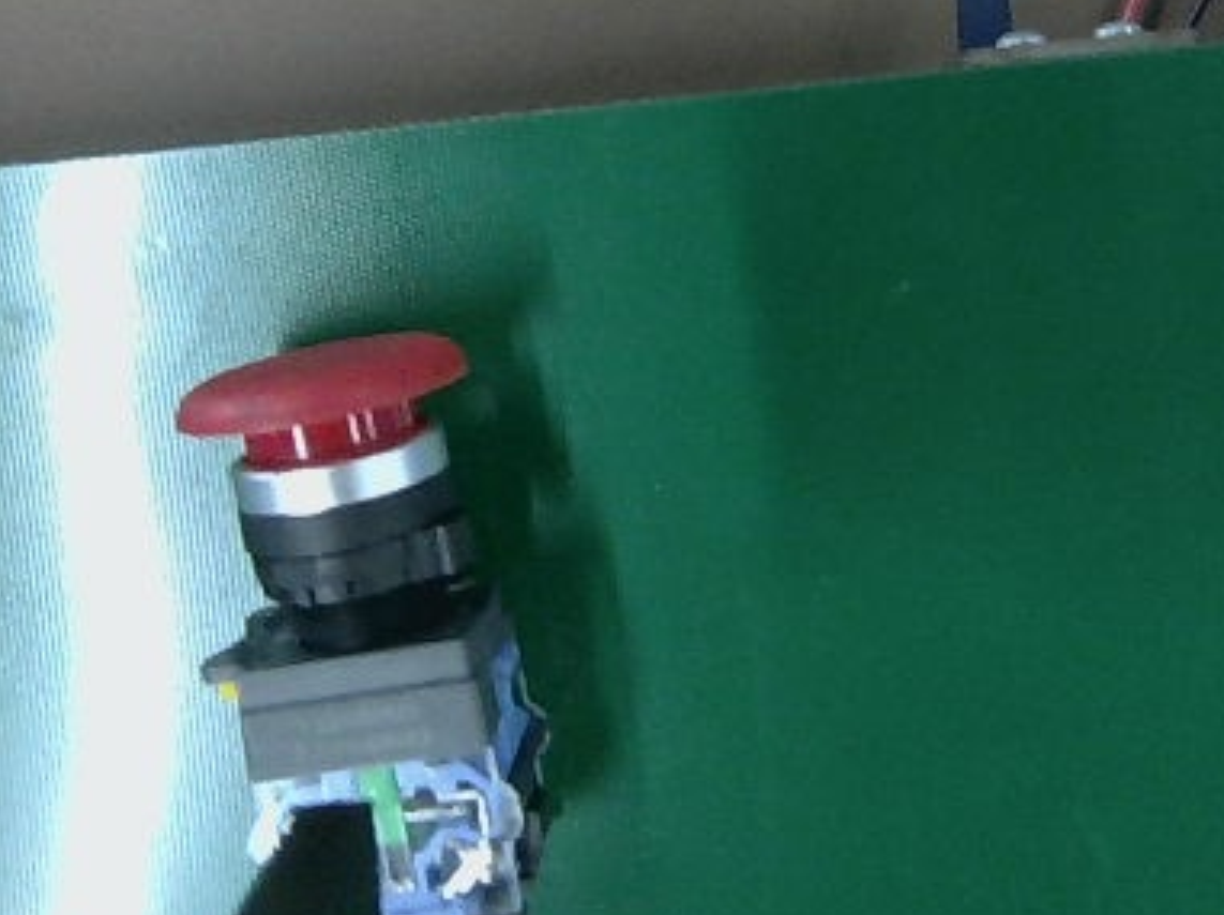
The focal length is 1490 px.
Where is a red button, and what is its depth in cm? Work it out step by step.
Location: (332, 402)
Edges: (186, 431), (460, 376)
Span in pixels = sqrt((460 - 186)^2 + (431 - 376)^2) = 279 px
Real span ≈ 3.8 cm
Distance from the camera = focal length * real span / span in pixels = 1490 * 3.8 / 279 = 20.3 cm
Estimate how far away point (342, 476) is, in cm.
20.6
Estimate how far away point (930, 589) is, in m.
0.225
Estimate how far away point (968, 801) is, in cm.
22.5
